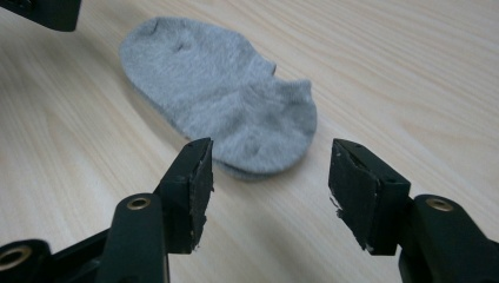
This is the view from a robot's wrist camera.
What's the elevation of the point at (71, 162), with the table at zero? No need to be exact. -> It's 0.00 metres up.
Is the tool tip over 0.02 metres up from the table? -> Yes.
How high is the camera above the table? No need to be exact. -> It's 0.15 metres up.
